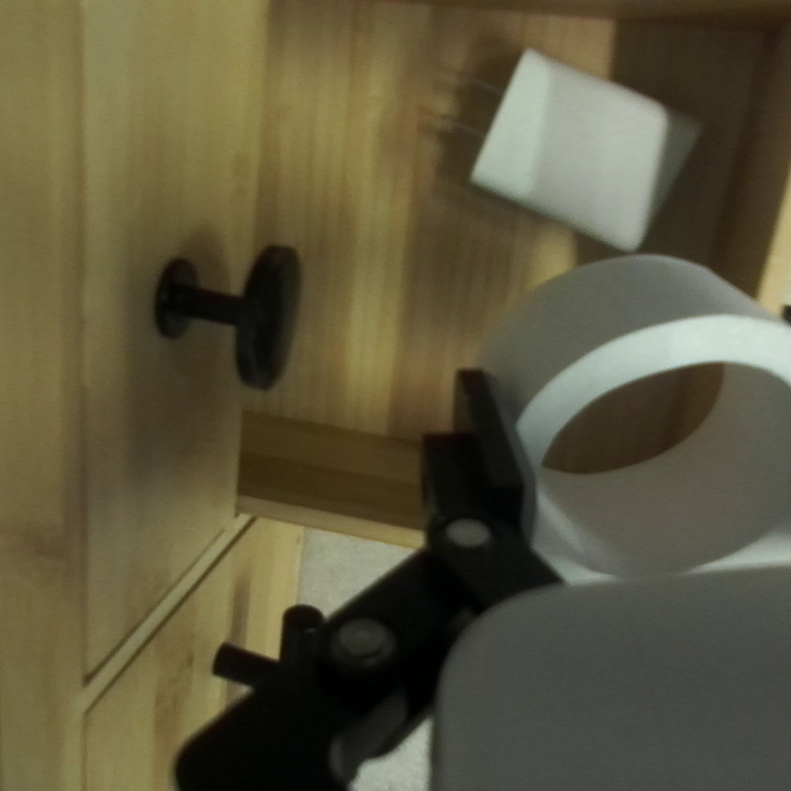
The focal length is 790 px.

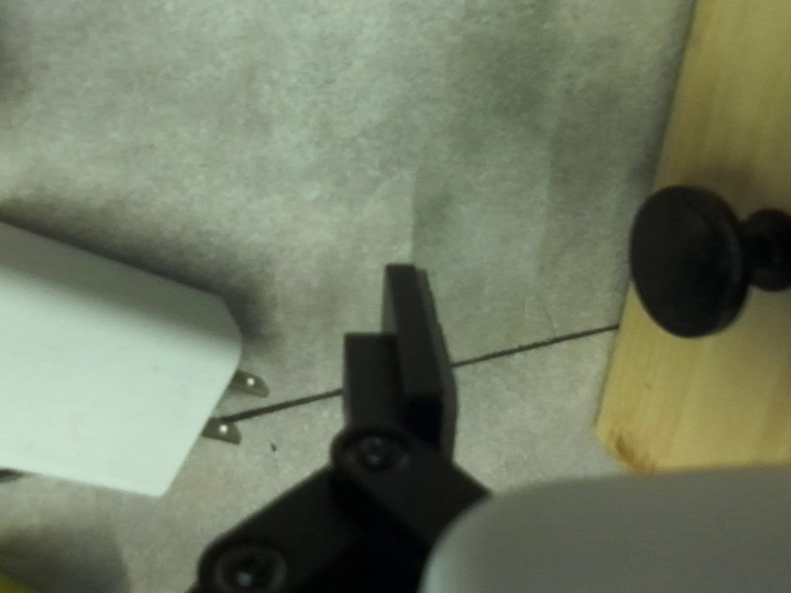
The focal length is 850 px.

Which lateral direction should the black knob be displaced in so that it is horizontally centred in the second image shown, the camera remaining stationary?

left

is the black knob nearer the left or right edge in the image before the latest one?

left

